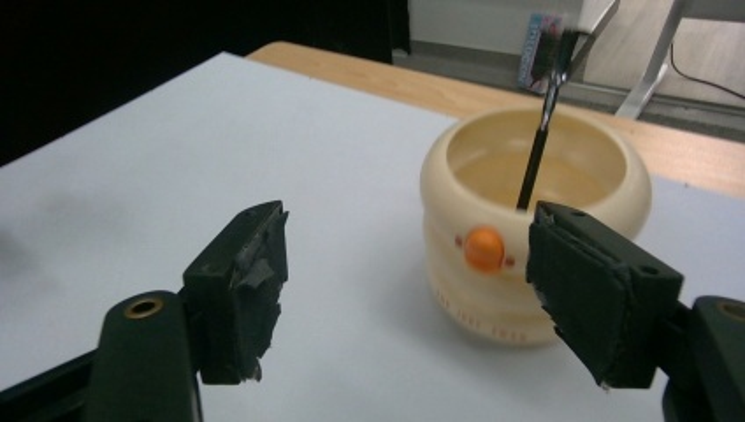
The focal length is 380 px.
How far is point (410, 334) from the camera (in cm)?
22.8
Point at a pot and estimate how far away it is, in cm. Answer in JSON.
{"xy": [471, 298], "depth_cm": 19.6}
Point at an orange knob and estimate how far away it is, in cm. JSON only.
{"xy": [487, 247], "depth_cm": 15.7}
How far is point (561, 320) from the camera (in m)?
0.088
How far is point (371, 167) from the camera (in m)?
0.345
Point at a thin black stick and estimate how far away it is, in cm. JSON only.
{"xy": [538, 143], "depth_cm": 20.3}
